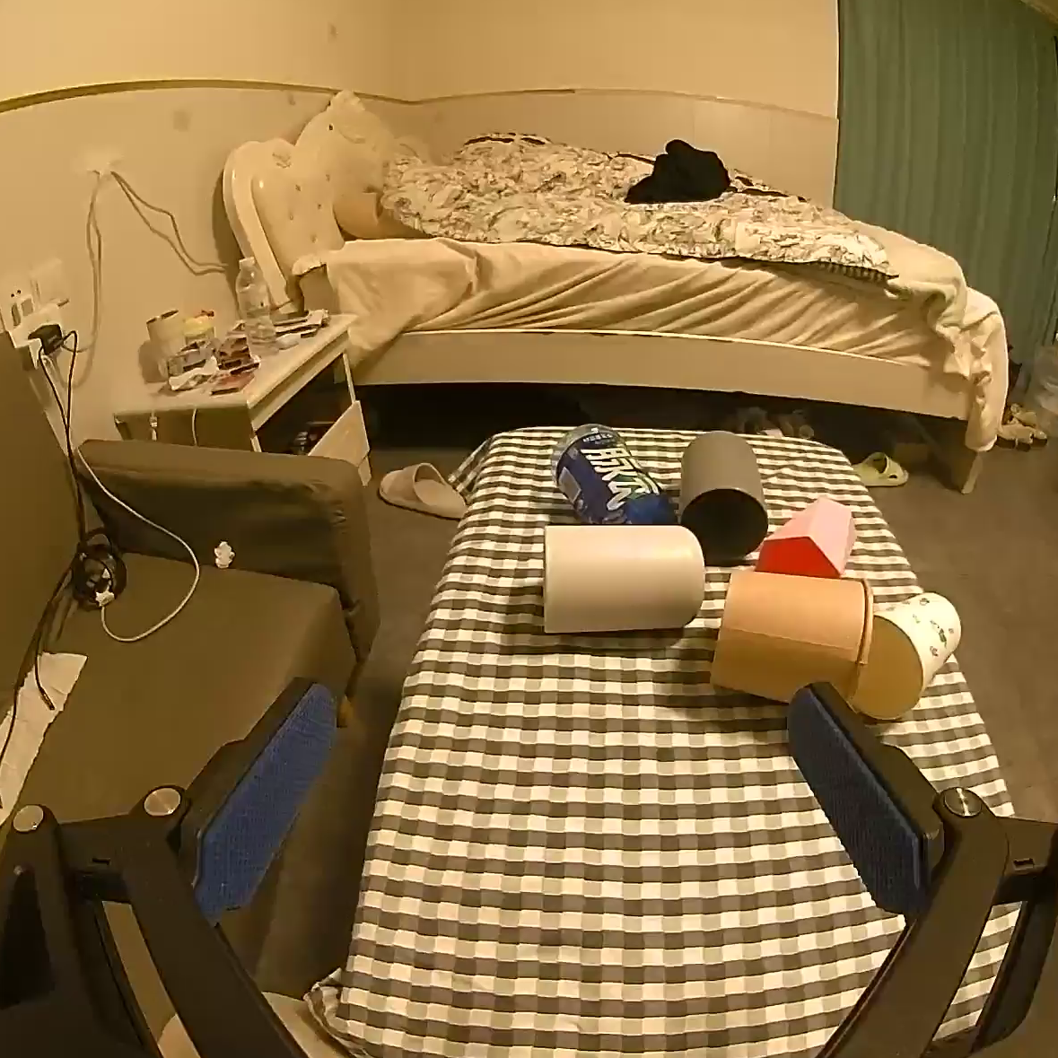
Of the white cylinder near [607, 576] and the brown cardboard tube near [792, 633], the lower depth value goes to the brown cardboard tube.
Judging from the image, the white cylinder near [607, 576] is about 101 millimeters long.
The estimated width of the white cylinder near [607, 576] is 68 millimeters.
